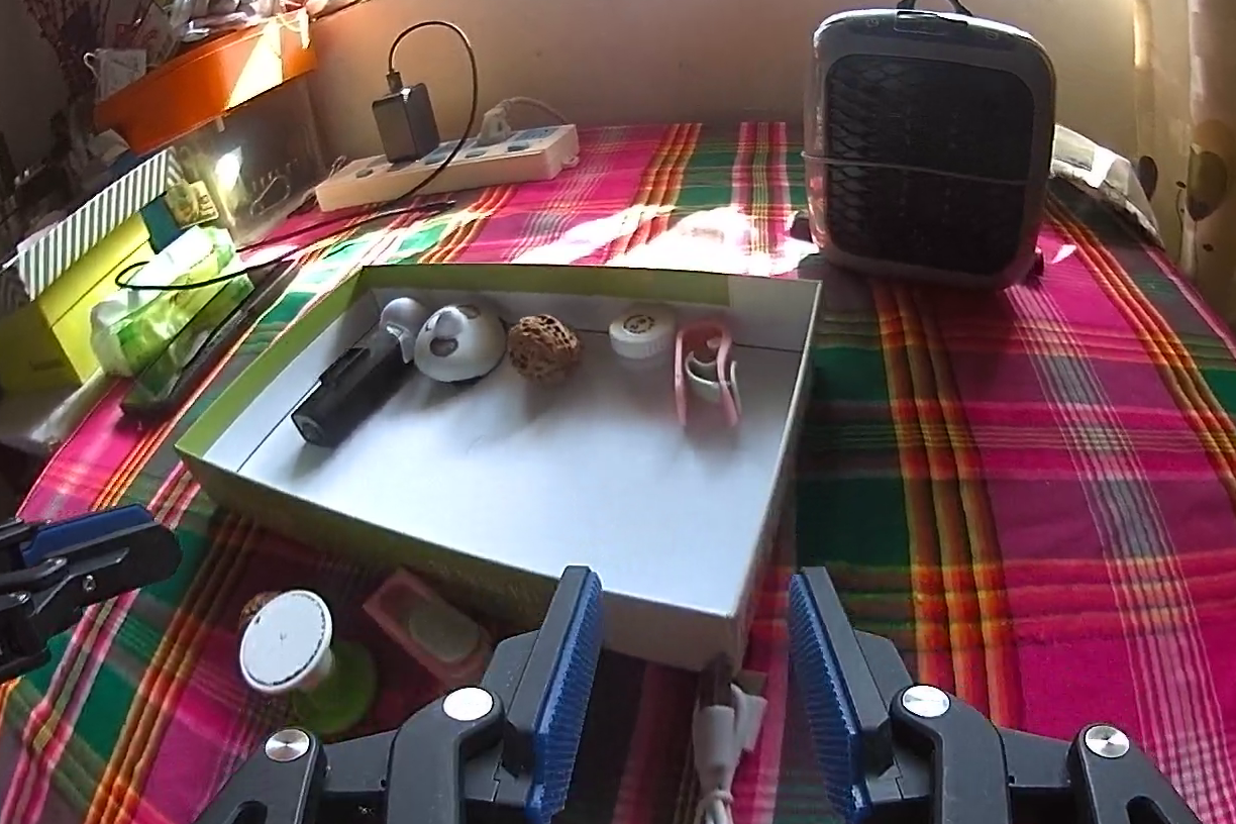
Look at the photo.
In this image, would the small white jar be right or left of the white-lidded green container at 285,639?
Answer:
Right.
In terms of the image's left and right, which way does the small heater go to reach the small white jar?
Answer:
Left.
Should the white round gadget go down or up in the frame in order to reach the open green cardboard box at 754,558?
Answer:
Down.
Which way across the photo must the walnut be dragged so that it reaches the white-lidded green container at 285,639? Answer right or left.
Answer:
Left.
Is the walnut wider than 0.01 metres in width?
Answer:
Yes.
Which direction, right or left, would a robot push the open green cardboard box at 754,558 to get it to the white-lidded green container at 285,639?
Answer:
Left.
Look at the open green cardboard box at 754,558. Is the small white jar closer to the camera than that, or farther?
Answer:
Farther.
Could you work out how the white-lidded green container at 285,639 must move to reach the white round gadget at 456,346, in terms of the camera's left/right, up/down and forward/back? (Unit: meters)
Answer:
Right by 0.011 metres, up by 0.094 metres, forward by 0.117 metres.
